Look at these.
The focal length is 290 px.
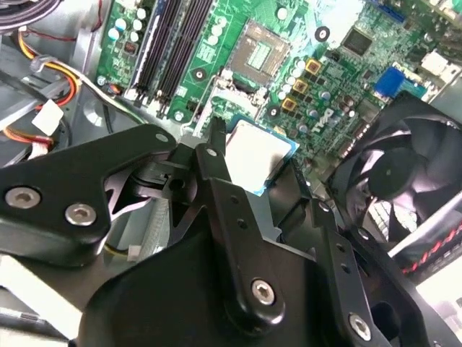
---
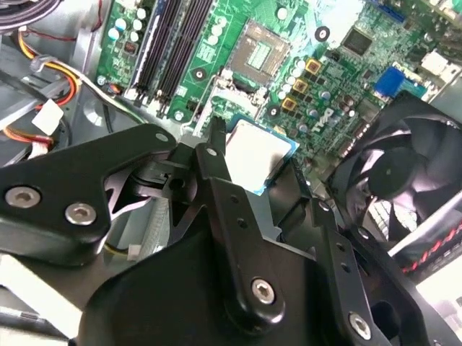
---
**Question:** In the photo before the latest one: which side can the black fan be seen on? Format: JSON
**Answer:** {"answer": "right"}

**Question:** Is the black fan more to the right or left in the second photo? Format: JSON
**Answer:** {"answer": "right"}

